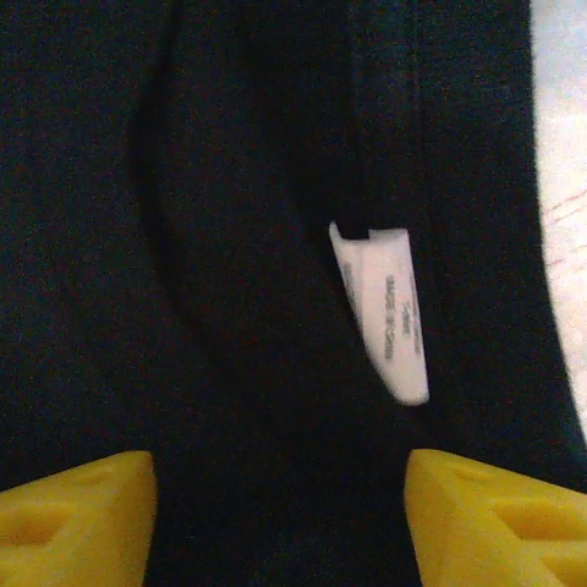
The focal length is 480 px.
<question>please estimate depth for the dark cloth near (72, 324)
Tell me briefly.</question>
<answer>From the lens, the dark cloth near (72, 324) is about 0.097 metres away.</answer>
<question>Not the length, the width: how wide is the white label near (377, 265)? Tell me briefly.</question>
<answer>A grasp on the white label near (377, 265) requires a jaw opening of about 0.012 metres.</answer>
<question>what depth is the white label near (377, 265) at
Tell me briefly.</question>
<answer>The white label near (377, 265) appears at a camera distance of 0.091 metres.</answer>
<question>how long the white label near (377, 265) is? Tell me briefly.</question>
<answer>Measured end to end, the white label near (377, 265) is approximately 0.033 metres.</answer>
